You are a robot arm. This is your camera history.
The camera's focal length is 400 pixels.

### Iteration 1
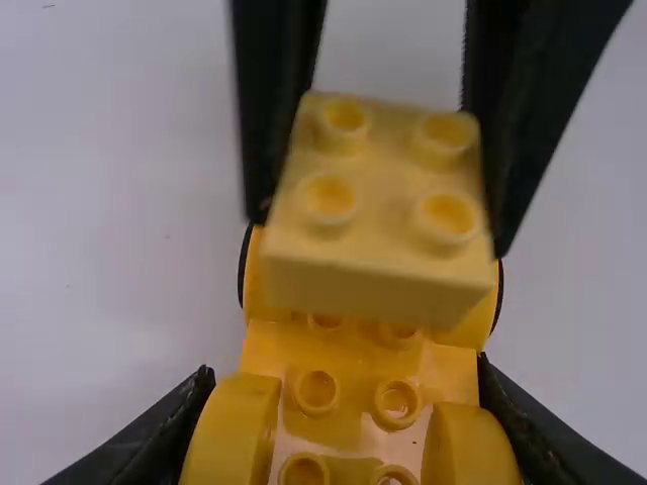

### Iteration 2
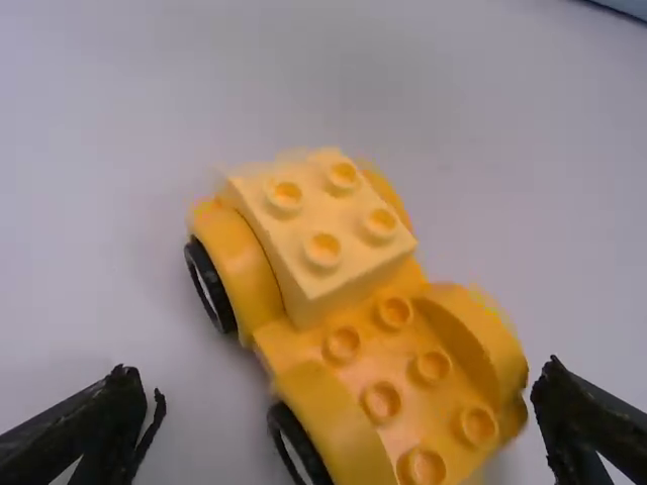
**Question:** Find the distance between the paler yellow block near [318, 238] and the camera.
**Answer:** 9.1 cm

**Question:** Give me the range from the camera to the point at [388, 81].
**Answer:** 19.7 cm

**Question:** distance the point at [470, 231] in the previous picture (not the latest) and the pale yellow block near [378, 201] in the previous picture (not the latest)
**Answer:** 1.5 cm

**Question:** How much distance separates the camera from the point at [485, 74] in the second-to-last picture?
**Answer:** 7.8 cm

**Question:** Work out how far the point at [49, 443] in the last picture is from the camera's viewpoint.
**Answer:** 6.4 cm

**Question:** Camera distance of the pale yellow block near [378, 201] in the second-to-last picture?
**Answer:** 6.2 cm

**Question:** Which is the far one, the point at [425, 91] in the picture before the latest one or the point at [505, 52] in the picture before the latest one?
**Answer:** the point at [425, 91] in the picture before the latest one

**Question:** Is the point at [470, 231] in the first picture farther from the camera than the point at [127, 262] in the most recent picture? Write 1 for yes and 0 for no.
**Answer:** 0

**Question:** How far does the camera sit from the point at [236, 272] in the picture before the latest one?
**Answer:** 12.0 cm

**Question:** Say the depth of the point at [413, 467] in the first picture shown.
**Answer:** 7.7 cm

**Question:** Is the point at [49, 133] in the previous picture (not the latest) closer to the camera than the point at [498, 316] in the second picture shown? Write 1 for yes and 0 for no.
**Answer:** 0

